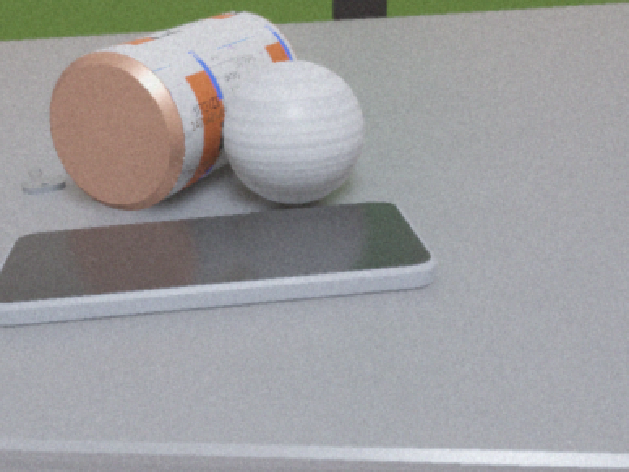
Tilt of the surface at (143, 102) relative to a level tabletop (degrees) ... 90
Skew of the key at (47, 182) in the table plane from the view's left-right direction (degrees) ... 65
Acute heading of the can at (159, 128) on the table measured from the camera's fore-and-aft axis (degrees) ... 24
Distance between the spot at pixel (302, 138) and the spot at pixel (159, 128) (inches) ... 2.2
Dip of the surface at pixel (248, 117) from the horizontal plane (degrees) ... 65
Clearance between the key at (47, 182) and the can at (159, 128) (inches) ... 0.9
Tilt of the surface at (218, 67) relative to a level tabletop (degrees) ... 54
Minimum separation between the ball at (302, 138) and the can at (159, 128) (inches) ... 0.2
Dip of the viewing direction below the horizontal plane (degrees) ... 20
